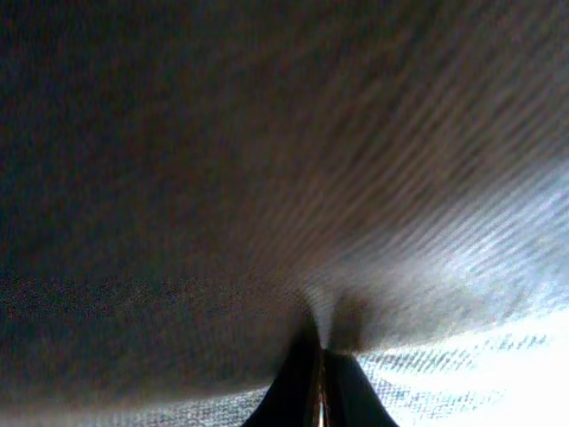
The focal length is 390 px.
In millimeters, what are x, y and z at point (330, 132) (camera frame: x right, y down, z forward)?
(7, -13, 60)

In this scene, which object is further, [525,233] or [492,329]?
[492,329]

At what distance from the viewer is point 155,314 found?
0.297 feet

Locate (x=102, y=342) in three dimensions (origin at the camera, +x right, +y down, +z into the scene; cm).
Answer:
(-4.4, 3.1, 9.8)

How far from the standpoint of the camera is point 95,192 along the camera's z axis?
0.224 feet

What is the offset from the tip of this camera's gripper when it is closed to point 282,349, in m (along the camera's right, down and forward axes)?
(-0.009, 0.001, 0.006)

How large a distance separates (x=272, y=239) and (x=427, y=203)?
1.18 inches

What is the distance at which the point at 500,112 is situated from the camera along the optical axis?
0.188ft

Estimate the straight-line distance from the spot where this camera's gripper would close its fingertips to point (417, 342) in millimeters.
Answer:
27

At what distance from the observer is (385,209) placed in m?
0.070

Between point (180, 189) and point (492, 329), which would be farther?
point (492, 329)

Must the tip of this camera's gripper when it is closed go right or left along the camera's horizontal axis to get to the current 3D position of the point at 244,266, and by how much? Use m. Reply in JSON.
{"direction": "left", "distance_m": 0.017}

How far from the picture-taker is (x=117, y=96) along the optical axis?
5.7cm

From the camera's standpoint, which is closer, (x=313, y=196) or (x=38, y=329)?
(x=313, y=196)

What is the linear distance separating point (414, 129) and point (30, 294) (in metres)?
0.084

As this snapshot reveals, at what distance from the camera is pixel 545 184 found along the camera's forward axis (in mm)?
66

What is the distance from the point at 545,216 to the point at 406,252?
0.093ft

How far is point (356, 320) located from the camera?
9.2cm

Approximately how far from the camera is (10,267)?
8.0cm

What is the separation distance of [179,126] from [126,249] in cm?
3.0

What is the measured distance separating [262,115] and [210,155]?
0.036 ft

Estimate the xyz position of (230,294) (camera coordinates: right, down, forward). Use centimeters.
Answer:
(-1.2, 1.8, 8.6)

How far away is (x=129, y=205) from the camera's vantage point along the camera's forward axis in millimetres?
70
